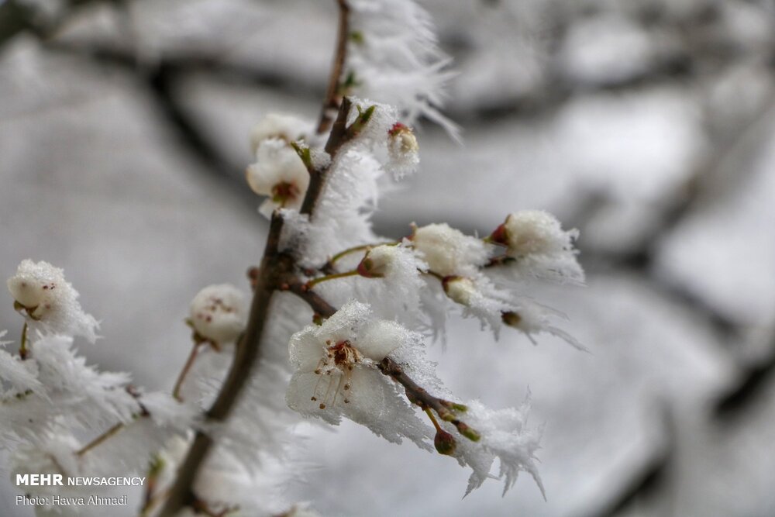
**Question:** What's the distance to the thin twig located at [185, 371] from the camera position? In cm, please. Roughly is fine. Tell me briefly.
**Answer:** The range from the camera to the thin twig located at [185, 371] is 20 cm.

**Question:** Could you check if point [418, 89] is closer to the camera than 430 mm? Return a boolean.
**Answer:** true

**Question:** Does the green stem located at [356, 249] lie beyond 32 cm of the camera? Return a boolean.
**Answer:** false

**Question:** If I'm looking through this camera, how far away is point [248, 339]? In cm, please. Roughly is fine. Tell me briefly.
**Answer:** Point [248, 339] appears at a camera distance of 19 cm.

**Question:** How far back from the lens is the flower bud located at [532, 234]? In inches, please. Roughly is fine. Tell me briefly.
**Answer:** The flower bud located at [532, 234] appears at a camera distance of 7 in.

